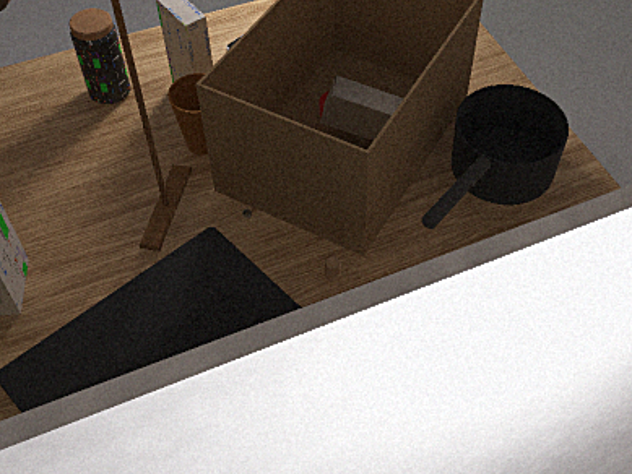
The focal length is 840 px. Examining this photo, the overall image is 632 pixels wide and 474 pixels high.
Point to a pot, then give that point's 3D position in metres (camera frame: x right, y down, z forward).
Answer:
[507,138], at (0.312, -0.160, 1.355)

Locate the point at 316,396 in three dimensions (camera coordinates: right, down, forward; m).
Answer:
(0.000, 0.126, 0.670)

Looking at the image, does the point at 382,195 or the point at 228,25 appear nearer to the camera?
the point at 382,195

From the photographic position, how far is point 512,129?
1.37m

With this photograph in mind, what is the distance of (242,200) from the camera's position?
4.210 ft

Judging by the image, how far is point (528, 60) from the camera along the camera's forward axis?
2434 mm

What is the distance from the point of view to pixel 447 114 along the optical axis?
4.403 ft

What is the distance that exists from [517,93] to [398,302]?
2.605 feet

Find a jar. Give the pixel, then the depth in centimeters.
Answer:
(99, 56), 133.4 centimeters

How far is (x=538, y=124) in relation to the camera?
4.355 feet

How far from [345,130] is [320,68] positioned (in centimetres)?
19.7

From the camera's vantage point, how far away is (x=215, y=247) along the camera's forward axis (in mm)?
1224

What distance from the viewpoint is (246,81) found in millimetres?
1245

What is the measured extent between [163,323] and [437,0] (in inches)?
25.36

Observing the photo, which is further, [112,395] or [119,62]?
[119,62]

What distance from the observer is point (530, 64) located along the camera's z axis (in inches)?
95.49

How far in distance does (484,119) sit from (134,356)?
0.66m

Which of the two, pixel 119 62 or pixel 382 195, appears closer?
pixel 382 195

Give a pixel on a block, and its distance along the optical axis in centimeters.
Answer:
(358, 107), 128.2 centimeters

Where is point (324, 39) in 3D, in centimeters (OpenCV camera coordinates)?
(1.4, -33.9, 143.7)
